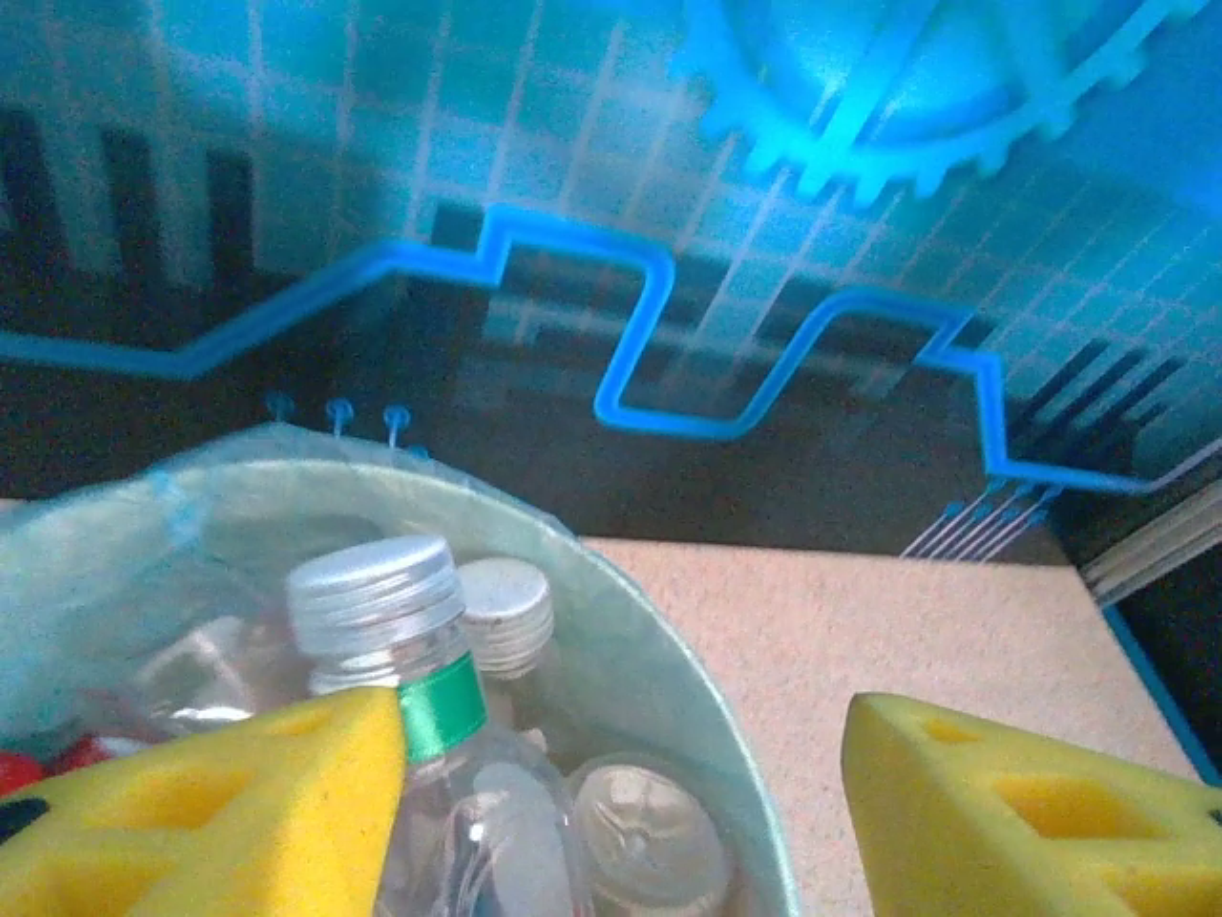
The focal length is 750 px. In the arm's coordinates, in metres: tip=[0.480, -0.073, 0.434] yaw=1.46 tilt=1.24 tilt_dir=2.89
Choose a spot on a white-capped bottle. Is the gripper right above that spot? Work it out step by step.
White-capped bottle: pixel (472, 830)
Spot straight below the gripper: (451, 903)
Error right in the image ≈ 0.001 m
Error up in the image ≈ 0.014 m
Image right, in the arm's axes = (cos(yaw), sin(yaw)) = (cos(1.46), sin(1.46)) = (0.111, 0.994)
Image up, in the arm's axes = (-sin(yaw), cos(yaw)) = (-0.994, 0.111)
Move = error right × image right + error up × image up = 0.001 × (0.111, 0.994) + 0.014 × (-0.994, 0.111) = (-0.014, 0.003) m
New position = tip + move = (0.480, -0.073) + (-0.014, 0.003) = (0.466, -0.070) m
Distance to move = √((-0.014)² + 0.003²) = 0.014 m
Lined up (within 0.02 m)? 0.014 < 0.02, so yes
